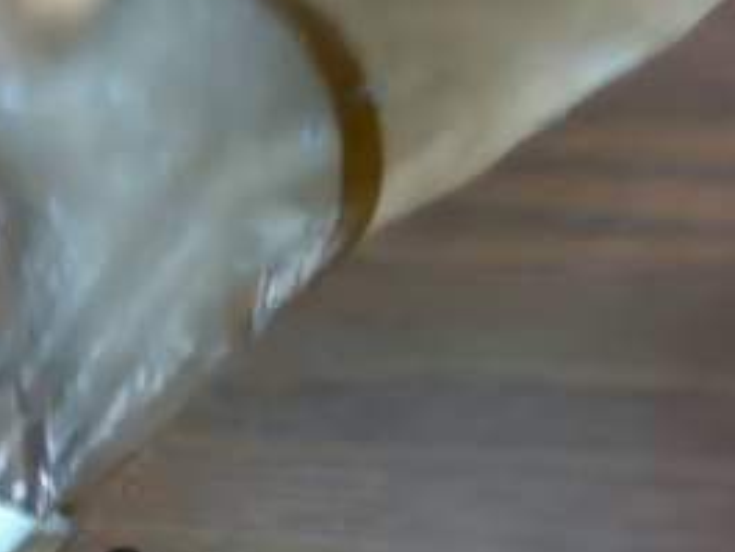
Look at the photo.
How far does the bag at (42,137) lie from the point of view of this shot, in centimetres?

Roughly 13.6 cm.

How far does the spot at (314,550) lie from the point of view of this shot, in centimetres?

Roughly 17.6 cm.

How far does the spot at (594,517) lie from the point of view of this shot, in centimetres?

Roughly 16.9 cm.

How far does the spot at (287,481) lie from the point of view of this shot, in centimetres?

Roughly 17.1 cm.

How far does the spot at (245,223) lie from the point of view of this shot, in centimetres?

Roughly 14.4 cm.

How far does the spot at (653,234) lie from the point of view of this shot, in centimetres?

Roughly 15.1 cm.

